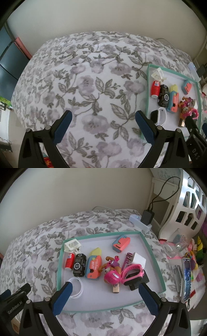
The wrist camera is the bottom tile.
- Which is closer: the coral-and-blue toy @ (94, 268), the shallow teal-rimmed tray @ (147, 246)?
- the coral-and-blue toy
- Quick check: the black toy car @ (79, 267) wider than 0.78 inches?
- yes
- how far apart the coral-and-blue toy @ (94, 268) and the red can @ (69, 262)
Answer in inches.
- ~3.1 inches
